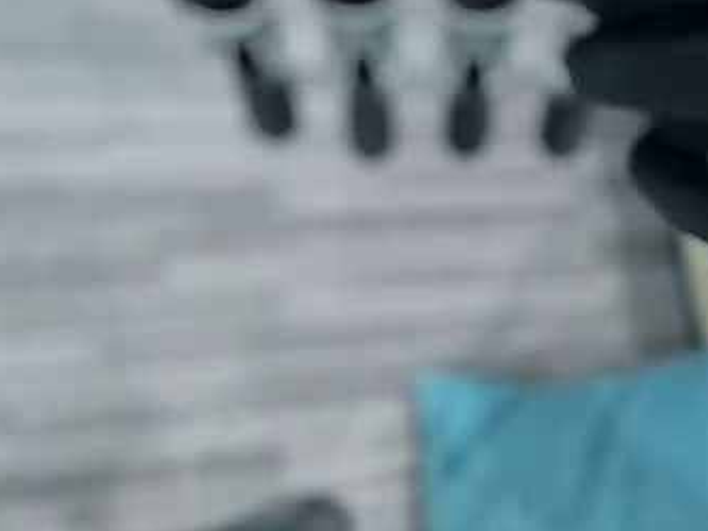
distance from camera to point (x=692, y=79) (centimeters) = 6
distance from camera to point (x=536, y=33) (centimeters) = 11
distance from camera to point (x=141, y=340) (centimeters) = 65
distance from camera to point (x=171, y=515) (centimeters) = 61
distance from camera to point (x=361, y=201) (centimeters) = 70
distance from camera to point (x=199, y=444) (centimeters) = 63
